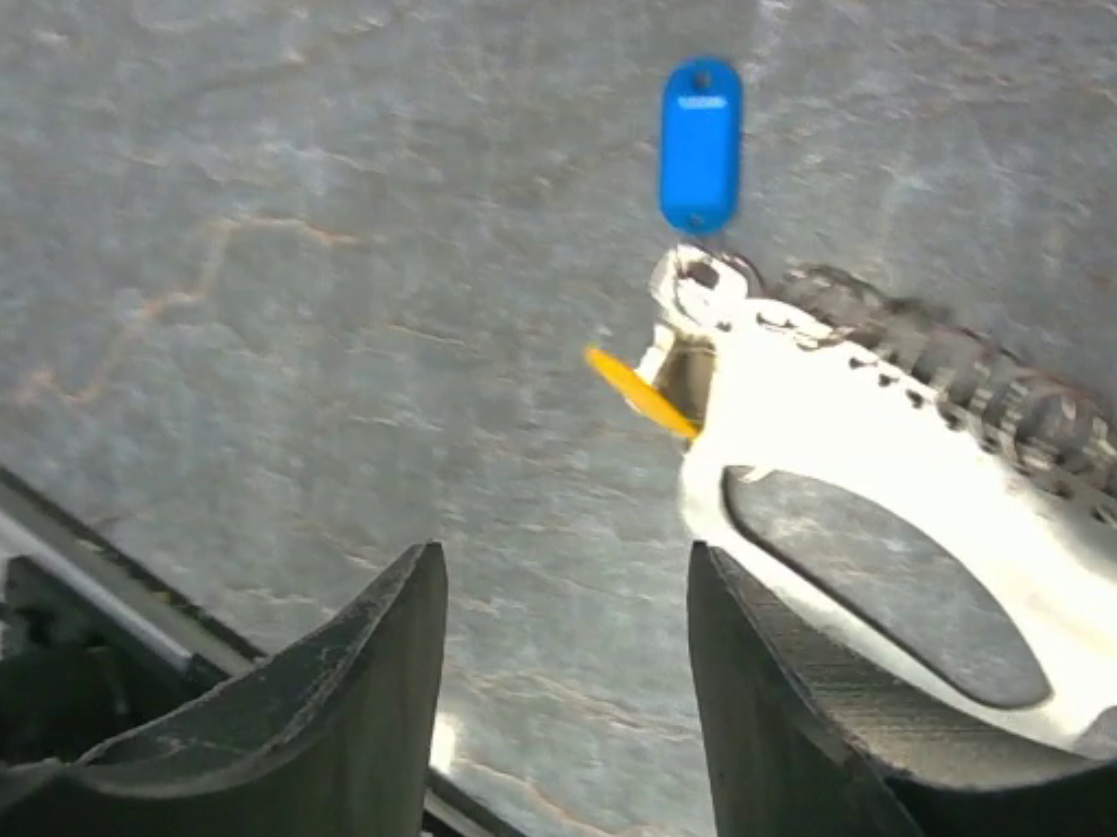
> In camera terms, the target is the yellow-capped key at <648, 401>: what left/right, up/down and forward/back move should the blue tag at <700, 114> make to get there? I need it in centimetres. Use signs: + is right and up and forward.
-1.4, -7.9, +0.9
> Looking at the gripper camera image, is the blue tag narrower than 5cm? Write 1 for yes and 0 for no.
1
